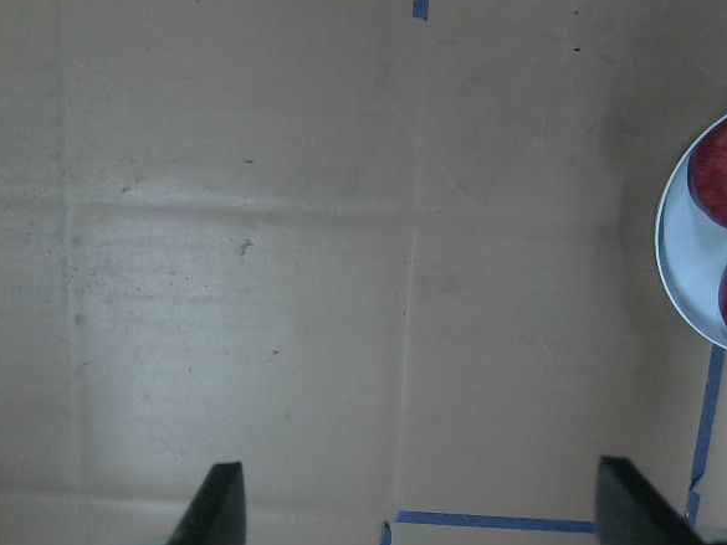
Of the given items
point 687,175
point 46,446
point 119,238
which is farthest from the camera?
point 46,446

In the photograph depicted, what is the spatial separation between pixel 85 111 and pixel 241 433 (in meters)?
0.259

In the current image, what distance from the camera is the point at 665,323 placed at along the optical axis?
0.415 meters

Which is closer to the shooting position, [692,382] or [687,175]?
[687,175]

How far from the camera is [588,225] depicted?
0.405 m

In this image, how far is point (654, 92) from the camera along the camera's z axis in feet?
1.273

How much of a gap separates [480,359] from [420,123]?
175 millimetres

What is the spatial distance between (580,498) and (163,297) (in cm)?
34.8

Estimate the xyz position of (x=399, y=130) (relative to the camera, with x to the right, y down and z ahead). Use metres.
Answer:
(0.025, -0.098, 0.399)

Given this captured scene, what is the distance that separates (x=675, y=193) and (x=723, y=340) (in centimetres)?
10.9

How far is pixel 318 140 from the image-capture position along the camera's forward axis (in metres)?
0.402

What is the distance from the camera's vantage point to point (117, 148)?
408 millimetres

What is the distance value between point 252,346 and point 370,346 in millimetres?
87

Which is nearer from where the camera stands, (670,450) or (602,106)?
(602,106)

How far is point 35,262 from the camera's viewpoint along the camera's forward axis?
1.392 feet

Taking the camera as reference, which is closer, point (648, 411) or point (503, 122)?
point (503, 122)

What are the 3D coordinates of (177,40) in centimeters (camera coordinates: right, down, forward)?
(-12.7, -15.9, 39.5)

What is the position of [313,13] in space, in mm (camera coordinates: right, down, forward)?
(-33, -175, 388)

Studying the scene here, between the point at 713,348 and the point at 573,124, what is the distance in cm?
19.4

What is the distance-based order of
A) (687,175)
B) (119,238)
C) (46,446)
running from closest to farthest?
(687,175) < (119,238) < (46,446)

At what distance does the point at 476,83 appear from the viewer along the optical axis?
39.2 centimetres

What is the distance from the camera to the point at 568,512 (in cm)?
44.2

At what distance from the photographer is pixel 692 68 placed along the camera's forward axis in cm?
38.5
